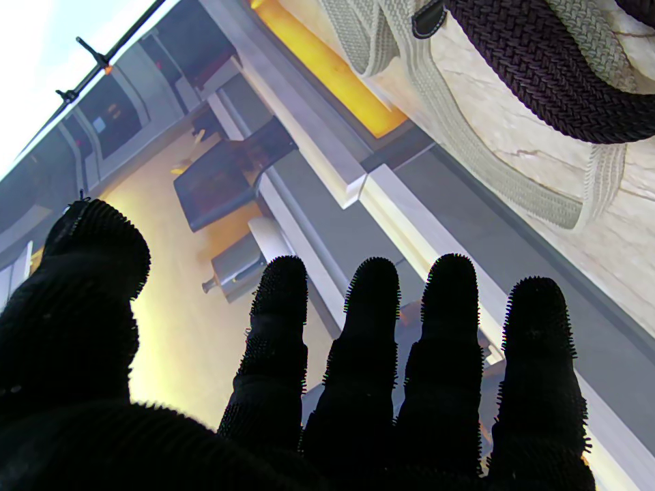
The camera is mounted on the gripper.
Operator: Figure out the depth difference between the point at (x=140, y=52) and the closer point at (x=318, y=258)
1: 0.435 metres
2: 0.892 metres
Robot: 1: 0.435 metres
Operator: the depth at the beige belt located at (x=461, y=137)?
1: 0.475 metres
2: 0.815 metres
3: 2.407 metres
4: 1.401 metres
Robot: 1: 0.475 metres
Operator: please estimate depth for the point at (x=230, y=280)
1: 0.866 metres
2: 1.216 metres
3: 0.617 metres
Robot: 3: 0.617 metres
